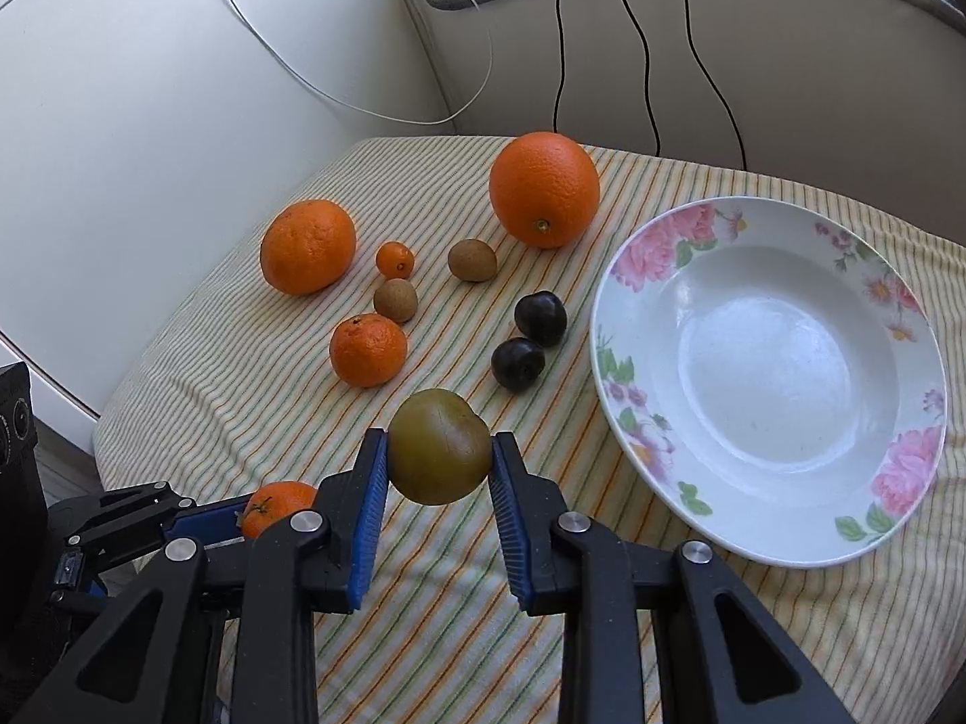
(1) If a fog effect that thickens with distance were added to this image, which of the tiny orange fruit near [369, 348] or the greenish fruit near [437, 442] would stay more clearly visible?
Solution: The greenish fruit.
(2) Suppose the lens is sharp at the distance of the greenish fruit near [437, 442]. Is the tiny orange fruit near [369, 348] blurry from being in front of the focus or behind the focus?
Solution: Behind the focus.
